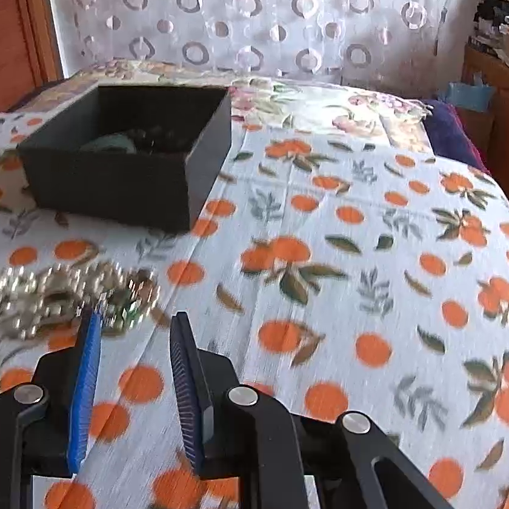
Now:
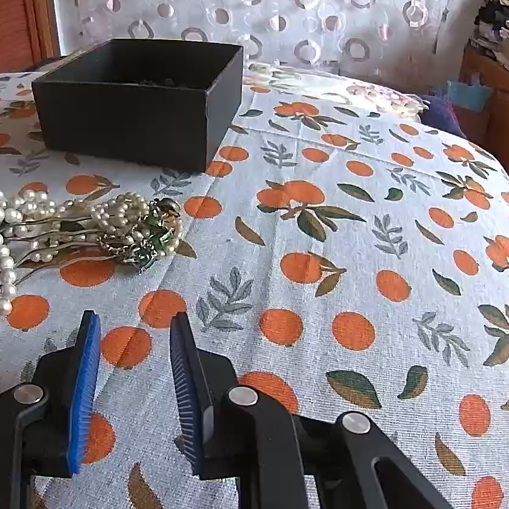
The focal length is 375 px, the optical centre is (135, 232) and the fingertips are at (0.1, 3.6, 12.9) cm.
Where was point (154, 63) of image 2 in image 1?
[141, 112]
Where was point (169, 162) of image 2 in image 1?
[154, 223]
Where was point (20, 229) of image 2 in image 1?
[5, 307]
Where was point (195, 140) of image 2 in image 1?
[176, 204]
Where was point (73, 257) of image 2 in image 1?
[56, 331]
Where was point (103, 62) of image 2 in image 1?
[90, 113]
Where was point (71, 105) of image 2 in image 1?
[53, 170]
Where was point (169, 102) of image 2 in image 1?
[147, 168]
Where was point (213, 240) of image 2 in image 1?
[194, 310]
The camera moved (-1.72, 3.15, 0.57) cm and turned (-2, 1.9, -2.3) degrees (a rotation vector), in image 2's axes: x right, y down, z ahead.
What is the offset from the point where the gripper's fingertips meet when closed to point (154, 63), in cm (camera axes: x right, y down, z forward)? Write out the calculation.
In image 1: (141, 112)
Lens distortion: too large to triangulate
Depth by eye ≈ 31.5 cm
Right of the camera ≈ 1.7 cm
Down from the camera ≈ -15.2 cm
From the fingertips = (right, down, depth) - fingertips = (1.7, -15.2, 31.5) - (0.1, 3.6, 12.9) = (1.6, -18.8, 18.6) cm
Is that point where the fingertips would close? no
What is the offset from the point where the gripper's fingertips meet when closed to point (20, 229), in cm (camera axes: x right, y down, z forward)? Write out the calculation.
In image 1: (5, 307)
Lens distortion: small
Corrected for the turn = (5, 307) rotated by (2, -1.9, 2.3) degrees = (-11, 289)
Parallax in y = 289 - 229 = 60 px
Pixels from centre = 289 - 232 = 57 px
Depth = (focal length × move down - pixels from centre × move ahead) / parallax = (375 × 3.15 - 57 × 0.57) / 60 = (1181.25 - 32.49) / 60 = 1148.76 / 60 = 19.1 cm
Right of the camera ≈ -6.1 cm
Down from the camera ≈ -0.1 cm
From the fingertips = (right, down, depth) - fingertips = (-6.1, -0.1, 19.1) - (0.1, 3.6, 12.9) = (-6.2, -3.7, 6.2) cm
Is that point where the fingertips would close? no
